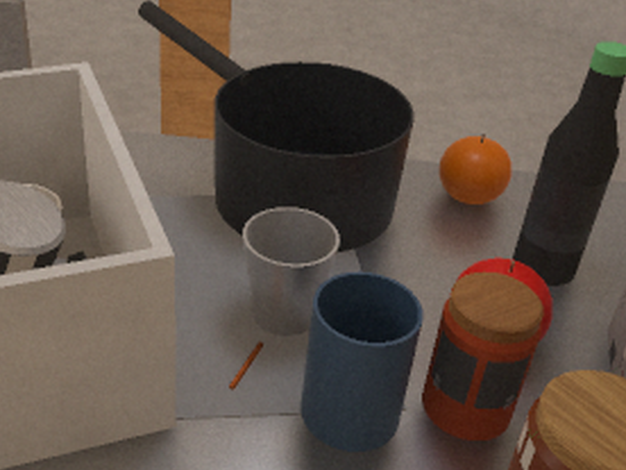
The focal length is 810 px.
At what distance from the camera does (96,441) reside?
0.602 metres

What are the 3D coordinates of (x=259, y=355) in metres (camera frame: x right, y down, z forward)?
(-0.046, 0.102, 0.698)

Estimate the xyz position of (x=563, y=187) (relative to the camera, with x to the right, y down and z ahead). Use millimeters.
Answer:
(220, -43, 752)

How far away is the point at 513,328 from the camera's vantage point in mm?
582

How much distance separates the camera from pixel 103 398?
0.578m

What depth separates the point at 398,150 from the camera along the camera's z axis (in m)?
0.790

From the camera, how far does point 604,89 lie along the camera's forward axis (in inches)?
27.84

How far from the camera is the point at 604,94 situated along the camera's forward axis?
709mm

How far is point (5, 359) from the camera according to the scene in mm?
520

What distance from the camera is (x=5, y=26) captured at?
1868 mm

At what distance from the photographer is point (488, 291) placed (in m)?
0.610
